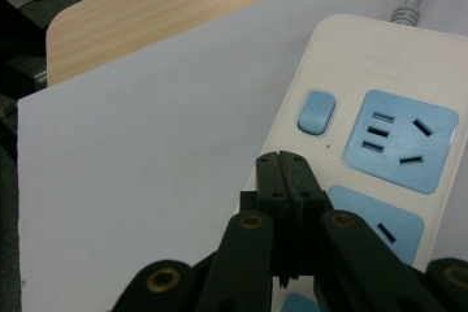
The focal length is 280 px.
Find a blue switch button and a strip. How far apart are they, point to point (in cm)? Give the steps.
Blue switch button: at (316, 112), depth ≈ 11.5 cm
Strip: at (397, 96), depth ≈ 11.0 cm
Offset across the image ≈ 3.1 cm
Depth offset = 11.5 - 11.0 = 0.5 cm
Straight-line distance = √(offset across the image² + depth offset²) = √(3.1² + 0.5²) = 3.1 cm
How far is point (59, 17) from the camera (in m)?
0.249
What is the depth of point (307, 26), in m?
0.163
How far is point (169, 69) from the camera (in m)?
0.177
